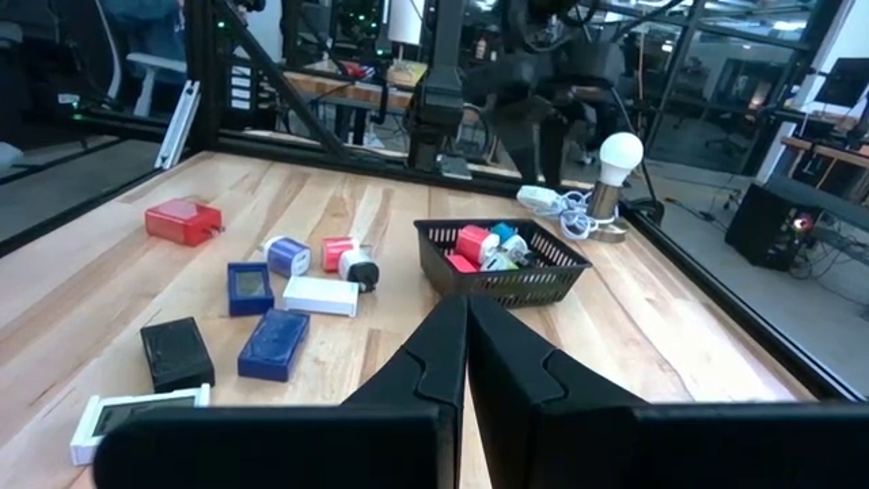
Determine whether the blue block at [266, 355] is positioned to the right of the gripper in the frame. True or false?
false
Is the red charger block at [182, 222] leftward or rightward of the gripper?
left
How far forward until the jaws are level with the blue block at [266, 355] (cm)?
16.3 centimetres forward.
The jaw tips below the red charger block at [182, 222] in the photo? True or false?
True.
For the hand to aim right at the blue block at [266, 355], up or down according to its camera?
Down from the camera's view.
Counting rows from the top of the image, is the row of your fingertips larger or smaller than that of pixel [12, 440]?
The row number is smaller for the fingertips.
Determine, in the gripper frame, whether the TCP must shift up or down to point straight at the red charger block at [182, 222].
The gripper should go down.
